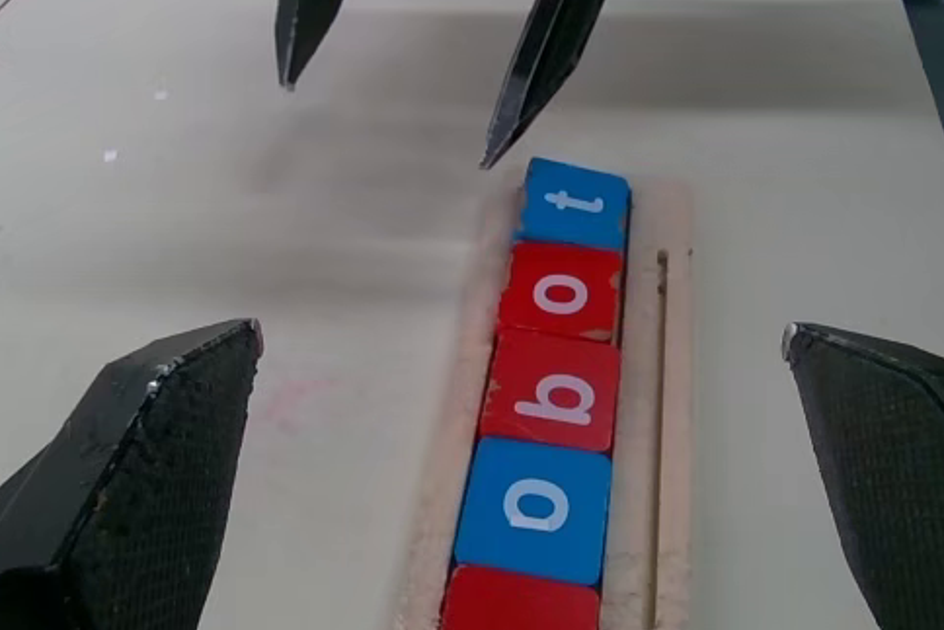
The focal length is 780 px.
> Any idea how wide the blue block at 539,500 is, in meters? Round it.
0.03 m
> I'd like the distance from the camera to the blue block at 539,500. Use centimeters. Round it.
17 cm
